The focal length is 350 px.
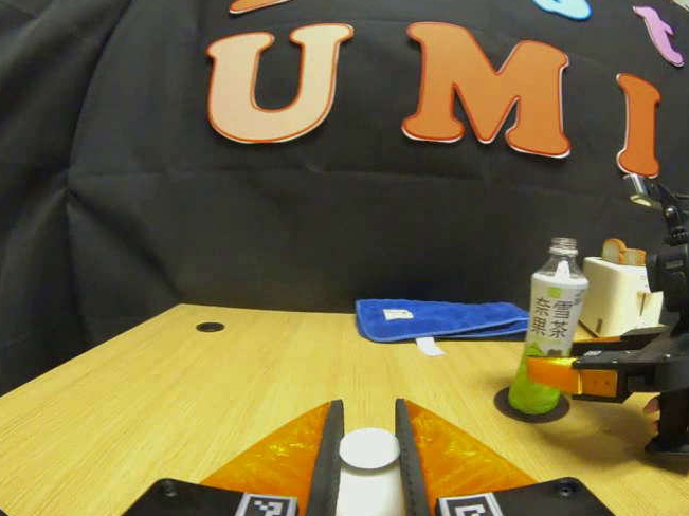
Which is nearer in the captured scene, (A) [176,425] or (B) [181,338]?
(A) [176,425]

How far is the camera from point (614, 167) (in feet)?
1.798

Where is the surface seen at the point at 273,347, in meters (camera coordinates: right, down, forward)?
(-0.120, 0.168, 0.538)

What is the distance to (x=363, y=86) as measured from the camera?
60.8 cm

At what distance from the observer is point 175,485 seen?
0.213 feet

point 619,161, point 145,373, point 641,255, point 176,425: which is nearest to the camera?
point 176,425

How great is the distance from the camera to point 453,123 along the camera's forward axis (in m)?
0.601

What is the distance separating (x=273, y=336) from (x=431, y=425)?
19.76 inches

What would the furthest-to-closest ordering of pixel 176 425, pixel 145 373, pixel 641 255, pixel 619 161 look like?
pixel 619 161 → pixel 641 255 → pixel 145 373 → pixel 176 425

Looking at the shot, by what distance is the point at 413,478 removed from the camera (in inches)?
3.22

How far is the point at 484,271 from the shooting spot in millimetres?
670

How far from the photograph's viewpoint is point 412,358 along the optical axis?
1.642ft

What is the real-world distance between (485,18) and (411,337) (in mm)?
798

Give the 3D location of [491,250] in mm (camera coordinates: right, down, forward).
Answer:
(305, -20, 656)

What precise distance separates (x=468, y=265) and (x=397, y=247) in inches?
6.15

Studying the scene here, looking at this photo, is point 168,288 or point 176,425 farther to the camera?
point 168,288

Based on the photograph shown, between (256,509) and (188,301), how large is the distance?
2.484 ft

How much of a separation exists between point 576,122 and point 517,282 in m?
0.432

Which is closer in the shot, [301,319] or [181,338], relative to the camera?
[181,338]

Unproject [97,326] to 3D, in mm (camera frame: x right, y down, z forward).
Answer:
(-608, 184, 654)

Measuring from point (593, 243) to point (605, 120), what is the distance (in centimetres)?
32.9

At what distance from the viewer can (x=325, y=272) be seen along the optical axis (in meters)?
0.713

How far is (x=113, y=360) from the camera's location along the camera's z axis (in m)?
0.400
